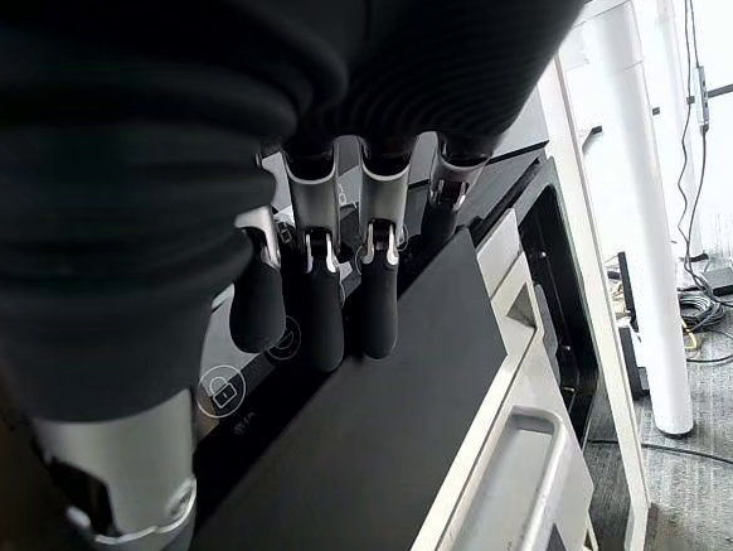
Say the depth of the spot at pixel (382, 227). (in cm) Approx. 13.5 cm.
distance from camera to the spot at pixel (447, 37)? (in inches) Approx. 2.5 in.
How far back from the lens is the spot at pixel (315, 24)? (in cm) Approx. 5.4 cm.
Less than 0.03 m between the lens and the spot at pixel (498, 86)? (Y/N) N.
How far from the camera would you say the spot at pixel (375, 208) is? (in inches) Approx. 5.2 in.
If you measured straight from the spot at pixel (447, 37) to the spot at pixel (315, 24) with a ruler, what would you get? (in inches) Approx. 0.9 in.
